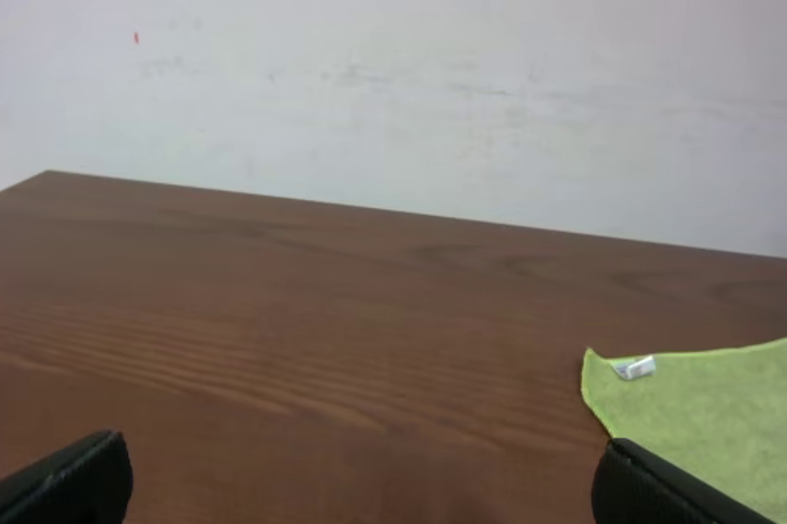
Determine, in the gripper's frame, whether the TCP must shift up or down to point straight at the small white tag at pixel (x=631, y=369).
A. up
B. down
B.
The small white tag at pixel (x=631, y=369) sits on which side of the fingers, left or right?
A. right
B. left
A.
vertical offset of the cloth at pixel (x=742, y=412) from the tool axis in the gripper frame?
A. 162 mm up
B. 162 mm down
B.
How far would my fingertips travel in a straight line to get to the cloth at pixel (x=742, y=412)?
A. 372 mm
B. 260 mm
A.
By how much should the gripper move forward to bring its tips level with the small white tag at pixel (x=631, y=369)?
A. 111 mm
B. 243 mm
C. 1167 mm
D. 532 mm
B.
